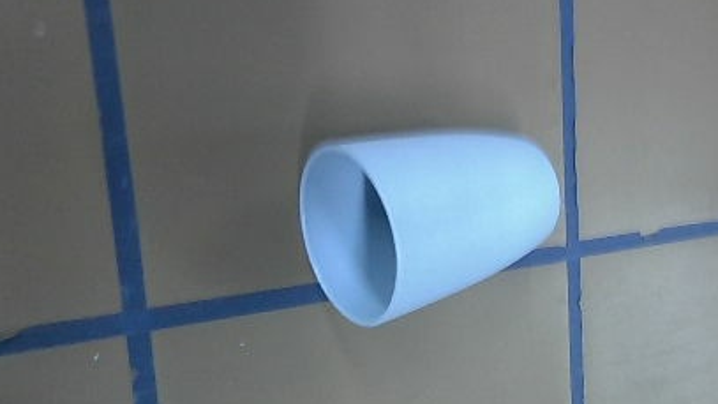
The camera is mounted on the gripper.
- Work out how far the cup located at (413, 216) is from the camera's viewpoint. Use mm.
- approximately 340 mm
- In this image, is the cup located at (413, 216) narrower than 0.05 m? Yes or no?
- no
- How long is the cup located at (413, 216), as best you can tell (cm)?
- approximately 12.9 cm
